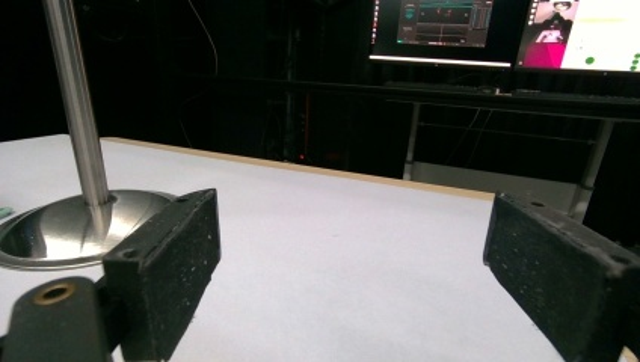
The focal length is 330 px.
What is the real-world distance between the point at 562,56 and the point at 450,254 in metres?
1.501

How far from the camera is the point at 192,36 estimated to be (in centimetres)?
121.0

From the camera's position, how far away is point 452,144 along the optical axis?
176.6 cm

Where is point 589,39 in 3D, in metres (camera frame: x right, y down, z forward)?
(1.072, -0.559, 1.294)

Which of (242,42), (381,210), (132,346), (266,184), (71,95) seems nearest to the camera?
(132,346)

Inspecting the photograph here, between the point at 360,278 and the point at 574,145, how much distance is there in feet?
6.133

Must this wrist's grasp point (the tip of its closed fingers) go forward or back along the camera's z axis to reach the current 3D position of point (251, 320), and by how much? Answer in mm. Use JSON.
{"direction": "forward", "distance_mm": 81}

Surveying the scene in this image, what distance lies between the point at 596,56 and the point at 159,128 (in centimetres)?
171.6

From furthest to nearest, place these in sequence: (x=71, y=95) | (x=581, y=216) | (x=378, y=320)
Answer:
(x=581, y=216), (x=71, y=95), (x=378, y=320)

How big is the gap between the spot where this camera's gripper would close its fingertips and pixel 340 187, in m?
0.295

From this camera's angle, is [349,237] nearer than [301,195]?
Yes

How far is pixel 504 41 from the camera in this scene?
1329 mm

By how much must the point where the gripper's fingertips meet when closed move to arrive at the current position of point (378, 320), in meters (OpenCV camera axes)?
(0.026, 0.078, 0.085)

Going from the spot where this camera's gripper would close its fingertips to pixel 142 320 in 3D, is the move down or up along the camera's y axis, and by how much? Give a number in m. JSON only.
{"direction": "down", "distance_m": 0.020}

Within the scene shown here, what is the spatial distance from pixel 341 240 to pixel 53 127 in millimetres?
1044

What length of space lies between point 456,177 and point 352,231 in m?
1.577

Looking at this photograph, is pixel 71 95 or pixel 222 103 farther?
pixel 222 103

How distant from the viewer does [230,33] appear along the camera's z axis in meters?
1.264

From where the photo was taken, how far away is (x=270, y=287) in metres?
0.222

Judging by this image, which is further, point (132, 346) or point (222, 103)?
point (222, 103)

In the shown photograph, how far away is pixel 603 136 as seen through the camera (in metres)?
1.350

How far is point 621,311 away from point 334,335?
0.146 metres

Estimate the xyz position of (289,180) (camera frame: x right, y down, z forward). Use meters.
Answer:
(-0.039, -0.001, 0.427)

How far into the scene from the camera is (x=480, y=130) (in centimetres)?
170.7

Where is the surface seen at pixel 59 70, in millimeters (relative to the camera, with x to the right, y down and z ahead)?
(-199, -85, 250)

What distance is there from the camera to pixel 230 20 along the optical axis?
1.251 metres

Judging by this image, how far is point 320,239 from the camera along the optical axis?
0.288m
